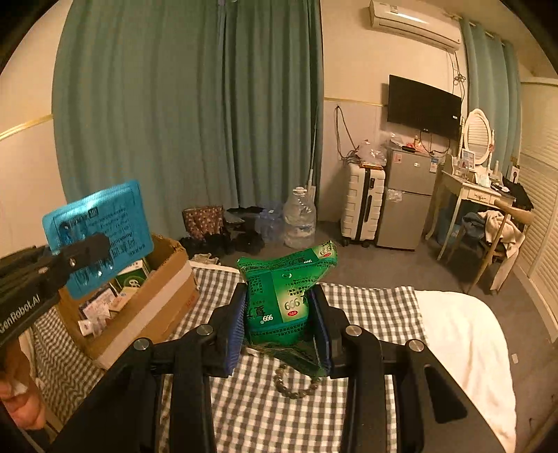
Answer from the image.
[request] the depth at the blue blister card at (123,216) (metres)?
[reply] 0.139
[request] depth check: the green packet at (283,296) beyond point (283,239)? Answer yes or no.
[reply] No.
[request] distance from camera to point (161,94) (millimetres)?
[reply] 1001
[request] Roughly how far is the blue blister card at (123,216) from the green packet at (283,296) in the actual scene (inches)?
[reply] 5.4
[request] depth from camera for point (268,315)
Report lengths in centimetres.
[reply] 9.5
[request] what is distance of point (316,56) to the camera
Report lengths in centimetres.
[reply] 133.9
